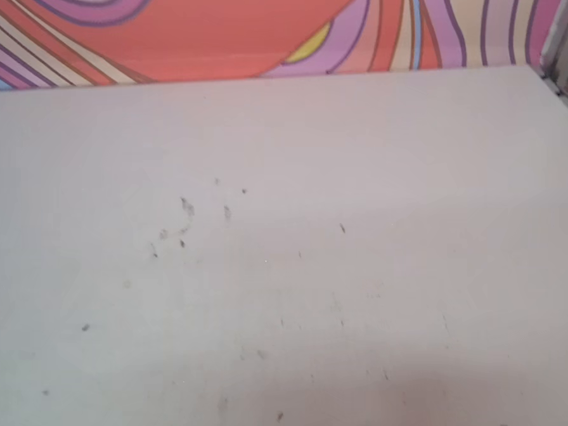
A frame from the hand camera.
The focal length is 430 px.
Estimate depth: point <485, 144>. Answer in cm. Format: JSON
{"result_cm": 32.7}
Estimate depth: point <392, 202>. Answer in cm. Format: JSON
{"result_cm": 28.4}
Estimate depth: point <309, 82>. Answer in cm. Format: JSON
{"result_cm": 40.0}
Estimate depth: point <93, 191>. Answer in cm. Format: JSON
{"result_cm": 29.8}
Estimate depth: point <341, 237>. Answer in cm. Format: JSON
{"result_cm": 26.3}
